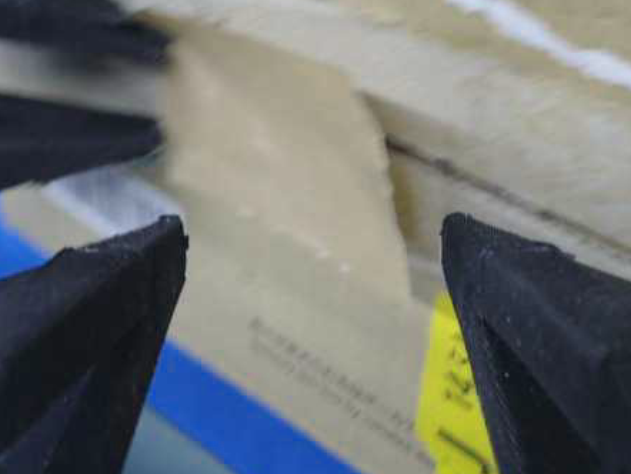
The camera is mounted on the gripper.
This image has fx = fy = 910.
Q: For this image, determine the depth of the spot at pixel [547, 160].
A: about 143 millimetres
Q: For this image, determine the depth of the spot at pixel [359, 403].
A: about 212 millimetres
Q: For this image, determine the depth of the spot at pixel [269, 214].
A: about 199 millimetres
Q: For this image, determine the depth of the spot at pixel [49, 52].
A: about 222 millimetres
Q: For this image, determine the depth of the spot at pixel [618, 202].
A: about 139 millimetres
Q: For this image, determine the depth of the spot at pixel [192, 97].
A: about 195 millimetres
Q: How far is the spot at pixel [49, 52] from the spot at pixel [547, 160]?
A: about 134 millimetres
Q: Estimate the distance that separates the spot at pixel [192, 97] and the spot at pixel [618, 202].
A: about 95 millimetres
